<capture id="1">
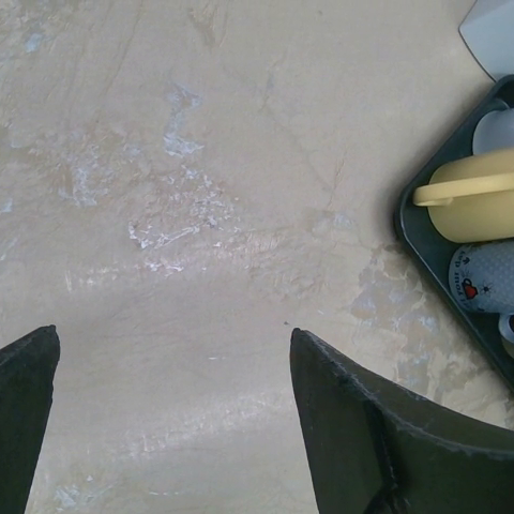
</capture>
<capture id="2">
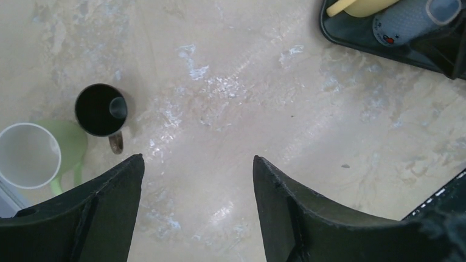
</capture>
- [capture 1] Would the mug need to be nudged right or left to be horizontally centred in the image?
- left
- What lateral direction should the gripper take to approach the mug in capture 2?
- left
